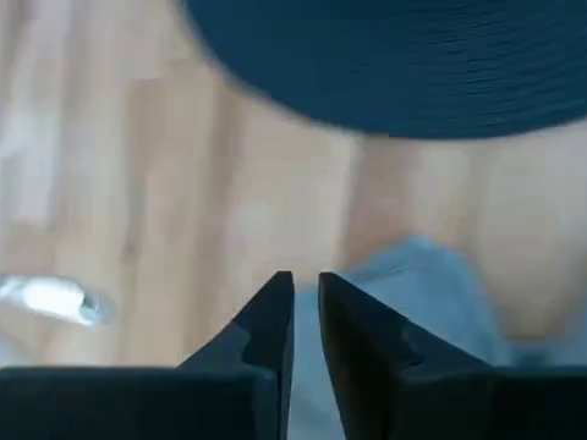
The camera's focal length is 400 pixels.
- In terms of distance from the camera, by what margin does point column 3, row 142 exceed point column 159, row 304?
- 5.6 cm
- In terms of distance from the camera, by what margin does point column 126, row 207 exceed point column 387, row 366?
- 19.2 cm
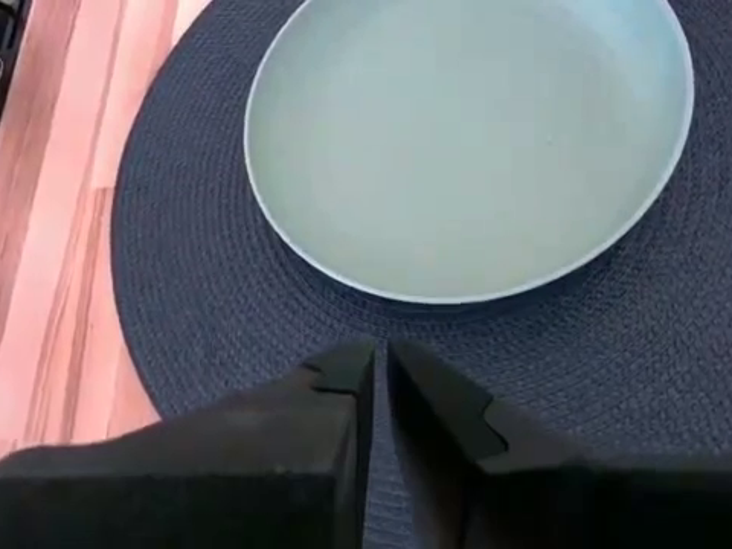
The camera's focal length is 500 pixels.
- In terms of distance from the camera, by what margin does point column 391, row 159 exceed point column 279, row 397?
- 17.9 cm
- In terms of distance from the camera, by what margin does point column 87, row 229 exceed point column 612, row 148?
- 7.3 cm
